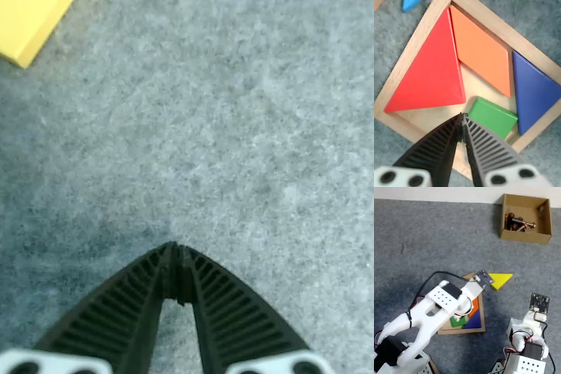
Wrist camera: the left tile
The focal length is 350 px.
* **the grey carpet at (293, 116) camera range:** 5.5 inches
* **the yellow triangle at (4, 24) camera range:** 5.8 inches
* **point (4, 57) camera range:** 6.0 inches
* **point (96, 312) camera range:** 3.6 inches
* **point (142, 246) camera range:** 5.4 inches
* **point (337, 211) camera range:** 5.3 inches
